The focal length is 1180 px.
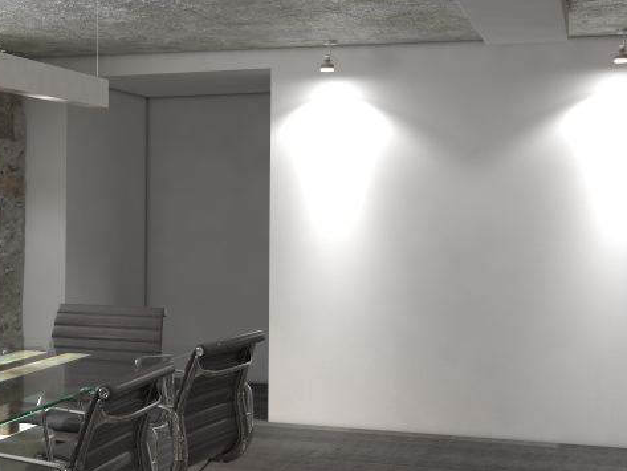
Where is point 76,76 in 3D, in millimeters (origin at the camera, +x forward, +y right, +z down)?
(4267, -875, -588)

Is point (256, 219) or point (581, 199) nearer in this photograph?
point (581, 199)

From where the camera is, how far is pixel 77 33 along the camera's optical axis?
613 centimetres

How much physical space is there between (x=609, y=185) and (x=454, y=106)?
903mm

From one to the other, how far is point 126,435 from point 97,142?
469 centimetres

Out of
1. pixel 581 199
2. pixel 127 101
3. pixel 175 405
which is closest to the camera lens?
pixel 175 405

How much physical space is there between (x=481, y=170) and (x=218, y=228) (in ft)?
7.86

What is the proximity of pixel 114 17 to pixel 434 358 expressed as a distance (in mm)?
2566

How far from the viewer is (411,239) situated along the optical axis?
661cm

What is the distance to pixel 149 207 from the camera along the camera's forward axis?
8.41 metres

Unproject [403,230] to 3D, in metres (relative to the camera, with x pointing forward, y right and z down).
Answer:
(6.62, 0.49, -0.03)

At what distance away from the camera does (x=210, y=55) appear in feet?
22.5

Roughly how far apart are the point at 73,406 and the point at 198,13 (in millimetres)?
1982

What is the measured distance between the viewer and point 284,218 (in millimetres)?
6770

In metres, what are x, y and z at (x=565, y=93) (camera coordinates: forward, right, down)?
(6.41, 1.32, -0.76)

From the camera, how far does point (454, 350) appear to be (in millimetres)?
6575

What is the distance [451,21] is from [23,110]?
2798 mm

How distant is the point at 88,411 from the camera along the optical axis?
8.85 feet

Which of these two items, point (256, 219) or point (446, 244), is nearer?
point (446, 244)

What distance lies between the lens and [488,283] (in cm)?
653

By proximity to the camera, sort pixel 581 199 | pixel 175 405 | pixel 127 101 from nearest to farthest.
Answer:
pixel 175 405 → pixel 581 199 → pixel 127 101

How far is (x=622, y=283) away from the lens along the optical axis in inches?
251

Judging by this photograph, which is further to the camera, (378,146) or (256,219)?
(256,219)
